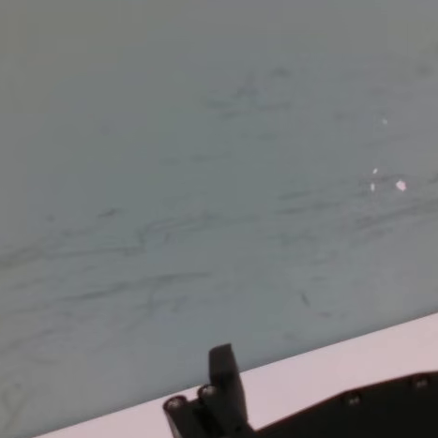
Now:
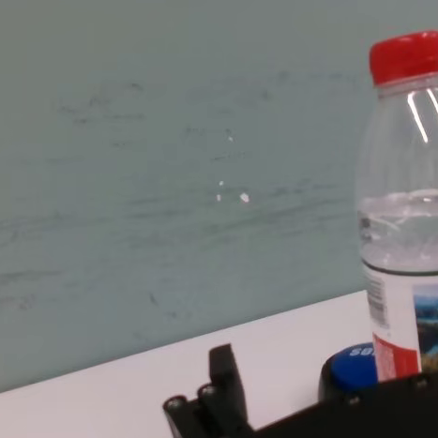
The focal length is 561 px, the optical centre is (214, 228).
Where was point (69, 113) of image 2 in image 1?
[216, 106]
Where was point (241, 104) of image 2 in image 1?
[396, 82]
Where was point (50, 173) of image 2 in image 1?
[197, 171]
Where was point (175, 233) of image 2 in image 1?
[326, 228]
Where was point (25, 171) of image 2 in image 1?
[174, 170]
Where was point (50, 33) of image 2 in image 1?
[195, 23]
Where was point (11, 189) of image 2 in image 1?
[161, 190]
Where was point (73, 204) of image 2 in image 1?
[221, 203]
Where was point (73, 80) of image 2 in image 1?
[219, 71]
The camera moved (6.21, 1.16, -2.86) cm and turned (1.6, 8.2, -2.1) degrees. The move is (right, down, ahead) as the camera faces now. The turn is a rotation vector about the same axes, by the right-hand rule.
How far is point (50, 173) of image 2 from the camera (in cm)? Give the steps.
Same point in image 1: (197, 171)
Lens distortion: small
Corrected for the turn = (197, 171) rotated by (-1.6, -8.2, 2.1) degrees = (118, 184)
Disparity in x = 118 − 50 = 68 px
Pixels from centre = 118 − 214 = -96 px
Depth = (focal length × move right − pixels from centre × move ahead) / disparity = (561 × 6.21 − (-96) × (-2.86)) / 68 = (3483.81 − 274.56) / 68 = 3209.25 / 68 = 47.2 cm
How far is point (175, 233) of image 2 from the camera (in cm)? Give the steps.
Same point in image 1: (326, 228)
Lens distortion: small
Corrected for the turn = (326, 228) rotated by (-1.6, -8.2, 2.1) degrees = (244, 246)
Disparity in x = 244 − 175 = 69 px
Pixels from centre = 244 − 214 = 30 px
Depth = (focal length × move right − pixels from centre × move ahead) / disparity = (561 × 6.21 − 30 × (-2.86)) / 69 = (3483.81 − (-85.8)) / 69 = 3569.61 / 69 = 51.7 cm
